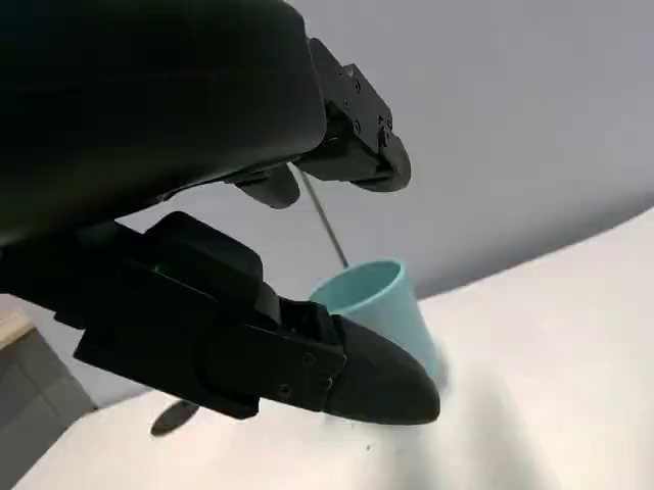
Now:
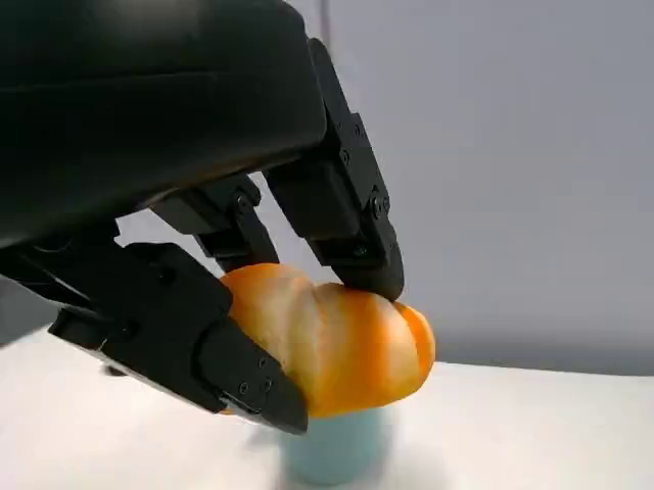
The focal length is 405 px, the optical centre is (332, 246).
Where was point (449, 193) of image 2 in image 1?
[408, 141]
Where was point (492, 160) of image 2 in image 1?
[433, 99]
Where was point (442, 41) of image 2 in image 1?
[354, 14]
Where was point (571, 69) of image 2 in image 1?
out of view
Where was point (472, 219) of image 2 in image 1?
[436, 156]
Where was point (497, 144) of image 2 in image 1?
[432, 84]
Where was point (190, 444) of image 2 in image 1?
[282, 442]
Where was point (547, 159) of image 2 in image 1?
[477, 80]
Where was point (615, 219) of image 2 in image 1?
[550, 108]
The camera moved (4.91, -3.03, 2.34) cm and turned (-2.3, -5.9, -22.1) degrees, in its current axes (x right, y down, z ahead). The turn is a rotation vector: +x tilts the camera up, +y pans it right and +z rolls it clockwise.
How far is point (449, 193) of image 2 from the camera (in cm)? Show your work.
In image 1: (408, 141)
Lens distortion: small
Without the rotation = (408, 141) rotated by (2.3, 5.9, 22.1) degrees = (491, 167)
Parallax in x = 491 − 449 = 42 px
Pixels from centre = 491 − 332 = 159 px
Depth = (focal length × move right − pixels from centre × move ahead) / parallax = (405 × 4.91 − 159 × 2.34) / 42 = (1988.55 − 372.06) / 42 = 1616.49 / 42 = 38.5 cm
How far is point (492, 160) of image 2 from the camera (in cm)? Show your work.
In image 1: (433, 99)
Lens distortion: small
Without the rotation = (433, 99) rotated by (2.3, 5.9, 22.1) degrees = (534, 135)
Parallax in x = 534 − 492 = 42 px
Pixels from centre = 534 − 332 = 202 px
Depth = (focal length × move right − pixels from centre × move ahead) / parallax = (405 × 4.91 − 202 × 2.34) / 42 = (1988.55 − 472.68) / 42 = 1515.87 / 42 = 36.1 cm
